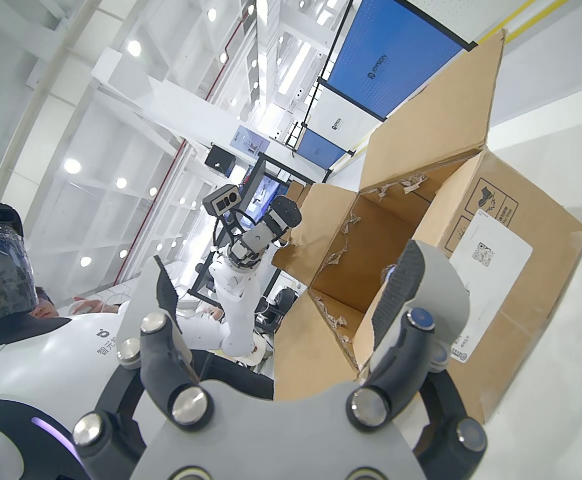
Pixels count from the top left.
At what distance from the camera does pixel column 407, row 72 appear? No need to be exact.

235 centimetres

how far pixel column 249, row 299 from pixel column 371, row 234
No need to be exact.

31 centimetres

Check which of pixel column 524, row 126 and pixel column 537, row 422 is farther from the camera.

pixel column 524, row 126

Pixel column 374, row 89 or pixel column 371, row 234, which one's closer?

pixel column 371, row 234

